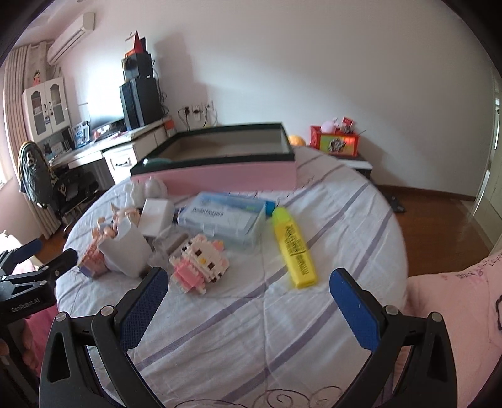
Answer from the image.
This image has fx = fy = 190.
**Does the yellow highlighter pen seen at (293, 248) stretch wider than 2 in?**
nope

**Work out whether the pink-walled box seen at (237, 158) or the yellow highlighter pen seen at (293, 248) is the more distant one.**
Of the pair the pink-walled box seen at (237, 158) and the yellow highlighter pen seen at (293, 248), the one farther out is the pink-walled box.

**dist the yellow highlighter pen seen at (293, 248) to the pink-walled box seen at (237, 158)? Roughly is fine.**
Between the yellow highlighter pen seen at (293, 248) and the pink-walled box seen at (237, 158), the distance is 6 in.

